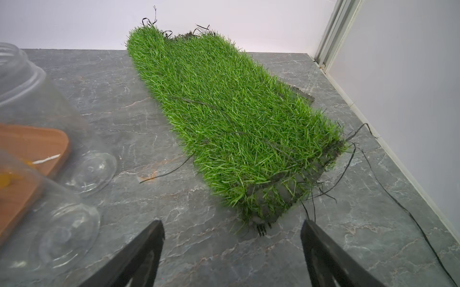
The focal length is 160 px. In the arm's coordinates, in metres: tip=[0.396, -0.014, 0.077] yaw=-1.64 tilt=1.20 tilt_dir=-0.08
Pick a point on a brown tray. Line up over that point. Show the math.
Brown tray: pixel (42, 142)
Spot straight below the gripper: (230, 252)
Gap right in the picture ≈ -0.230 m
Gap up in the picture ≈ 0.099 m
Picture right, in the arm's axes = (cos(yaw), sin(yaw)) = (cos(-1.64), sin(-1.64)) = (-0.069, -0.998)
Picture up, in the arm's axes = (-sin(yaw), cos(yaw)) = (0.998, -0.069)
Move = gap right · picture right + gap up · picture up = -0.230 · (-0.069, -0.998) + 0.099 · (0.998, -0.069) = (0.115, 0.223) m
New position = tip + move = (0.396, -0.014) + (0.115, 0.223) = (0.511, 0.209) m
Length of the move = √(0.115² + 0.223²) = 0.251 m
Lined up to begin with (within 0.02 m)? 0.251 ≥ 0.02, so no
